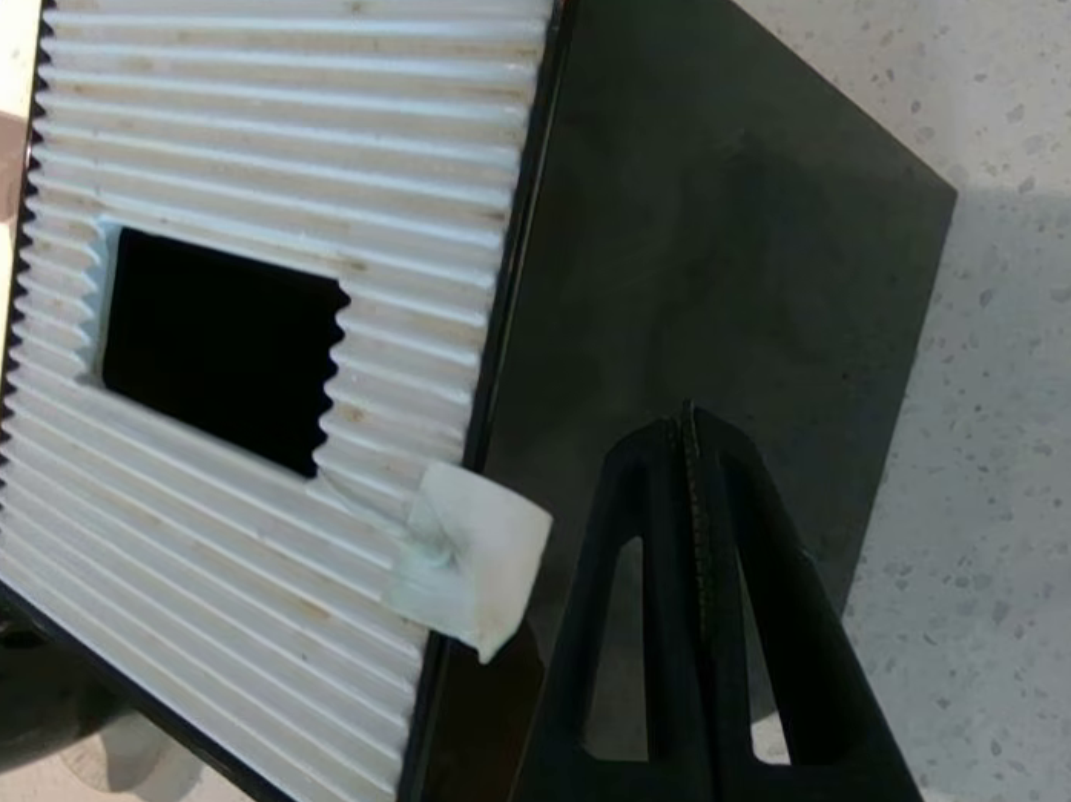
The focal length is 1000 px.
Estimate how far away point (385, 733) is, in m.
0.14
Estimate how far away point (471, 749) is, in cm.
14.2
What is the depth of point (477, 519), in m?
0.13
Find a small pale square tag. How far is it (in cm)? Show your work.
Pixel: (468, 551)
Edge pixels: (433, 631), (498, 485)
Apparent size = sqrt((498 - 433)^2 + (631 - 485)^2) = 160 px
True size ≈ 2.1 cm
Depth = focal length * true size / apparent size = 1000 * 2.1 / 160 = 13.1 cm
